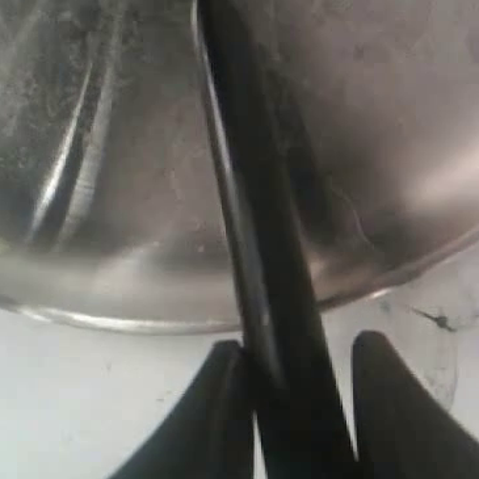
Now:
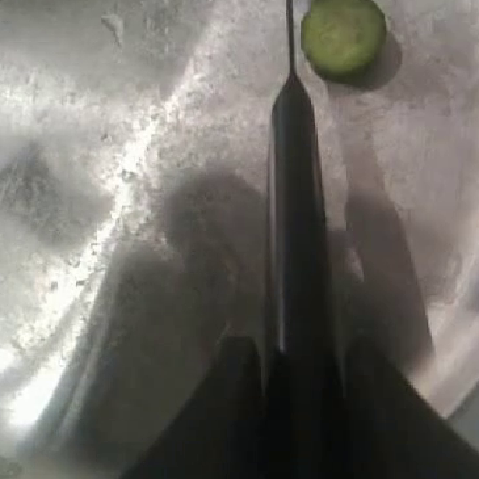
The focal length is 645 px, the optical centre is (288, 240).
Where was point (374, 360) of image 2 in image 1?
on the gripper
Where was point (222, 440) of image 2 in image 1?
on the gripper
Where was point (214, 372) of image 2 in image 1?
on the gripper
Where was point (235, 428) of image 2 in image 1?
on the gripper
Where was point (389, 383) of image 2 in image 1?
on the gripper
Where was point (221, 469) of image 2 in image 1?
on the gripper
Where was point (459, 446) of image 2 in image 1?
on the gripper
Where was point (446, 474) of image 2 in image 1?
on the gripper
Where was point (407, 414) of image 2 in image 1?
on the gripper
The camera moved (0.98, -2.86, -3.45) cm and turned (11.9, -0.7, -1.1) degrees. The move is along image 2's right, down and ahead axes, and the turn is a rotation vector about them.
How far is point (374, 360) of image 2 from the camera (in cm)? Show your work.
Same point in image 1: it moves with the camera, so can't triangulate
Depth ≈ 10.7 cm
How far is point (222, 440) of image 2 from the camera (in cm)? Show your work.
Same point in image 1: it moves with the camera, so can't triangulate
Depth ≈ 8.8 cm
